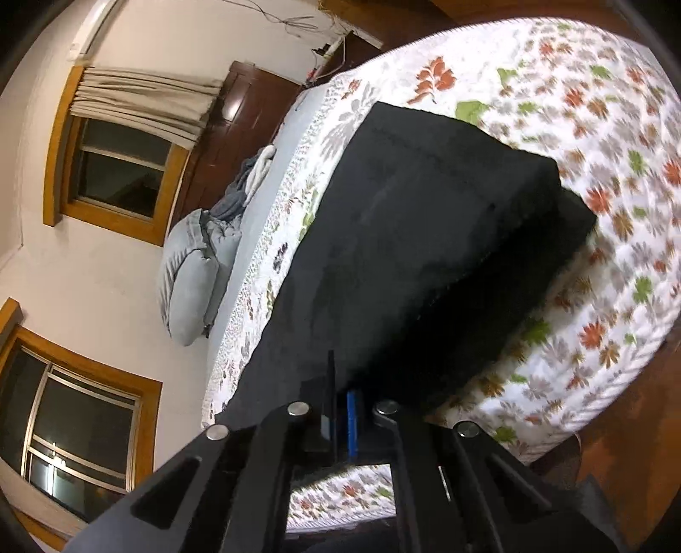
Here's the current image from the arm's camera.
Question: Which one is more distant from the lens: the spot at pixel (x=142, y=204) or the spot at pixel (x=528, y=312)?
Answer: the spot at pixel (x=142, y=204)

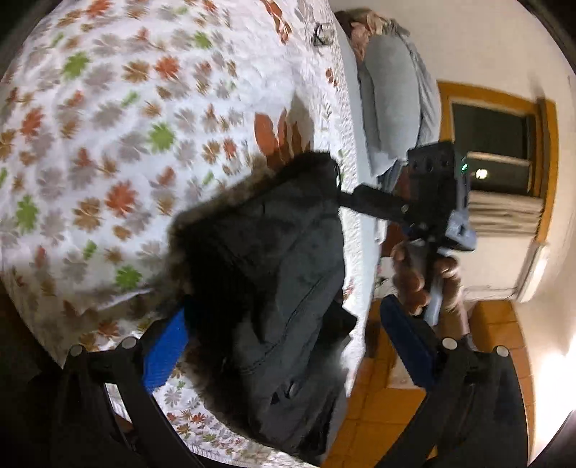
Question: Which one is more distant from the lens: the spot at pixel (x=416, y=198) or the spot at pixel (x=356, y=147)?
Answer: the spot at pixel (x=356, y=147)

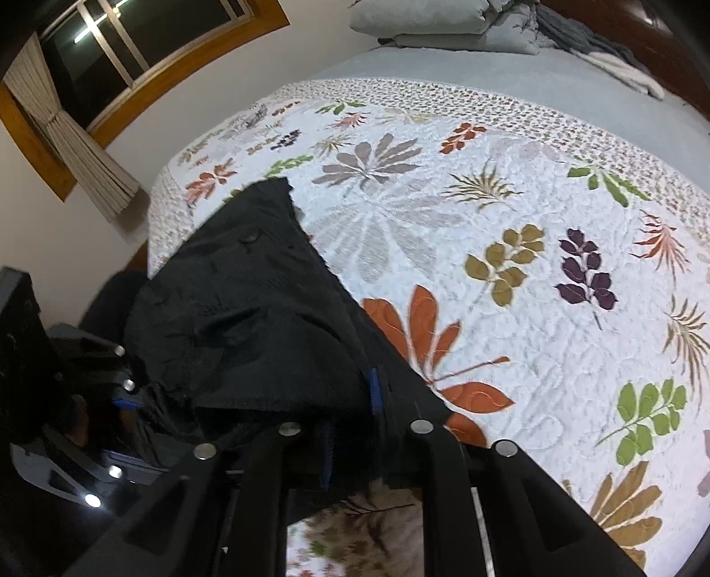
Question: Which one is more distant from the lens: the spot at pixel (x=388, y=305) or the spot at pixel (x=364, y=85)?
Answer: the spot at pixel (x=364, y=85)

